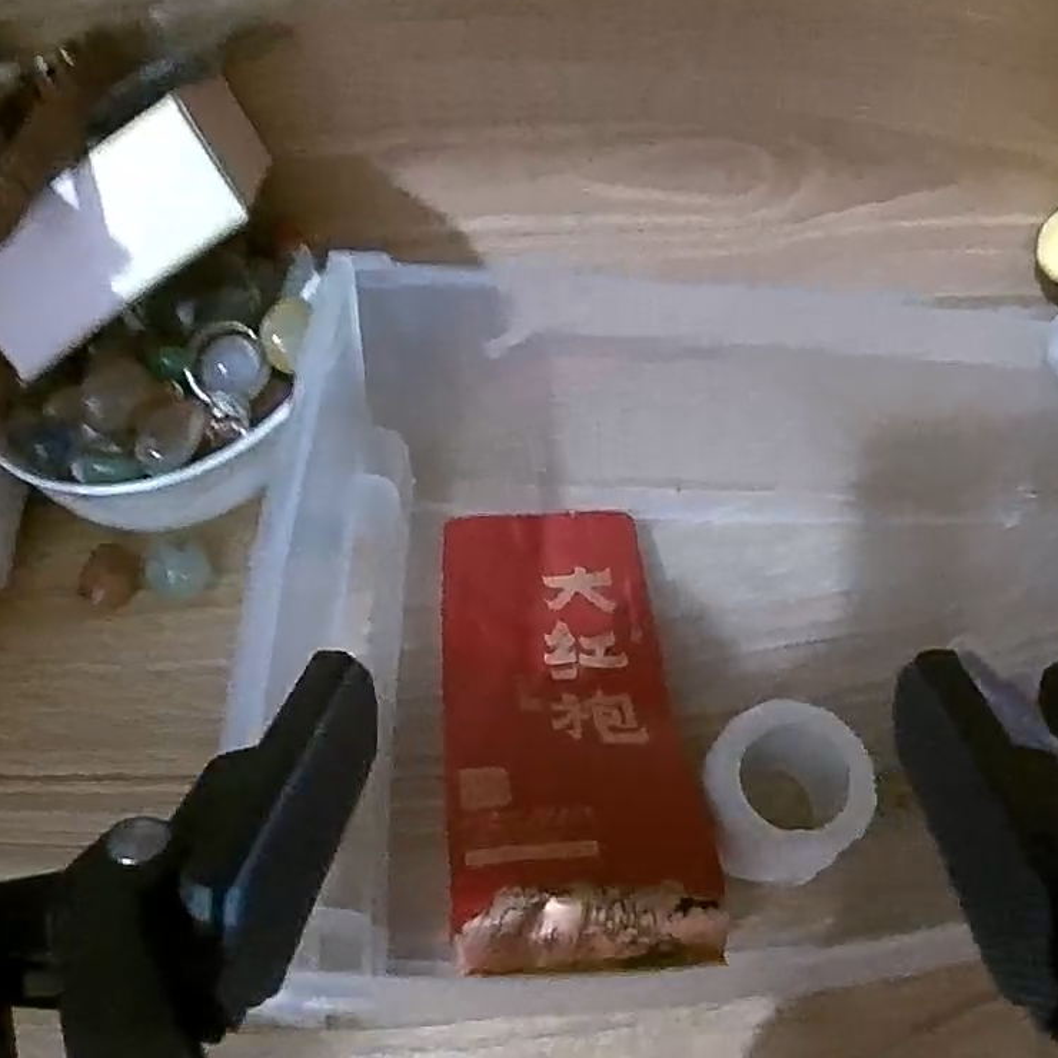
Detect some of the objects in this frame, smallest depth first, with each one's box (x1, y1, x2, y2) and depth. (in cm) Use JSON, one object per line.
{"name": "red tea packet", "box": [442, 512, 726, 972], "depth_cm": 16.6}
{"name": "white tape roll", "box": [702, 698, 876, 884], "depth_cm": 19.0}

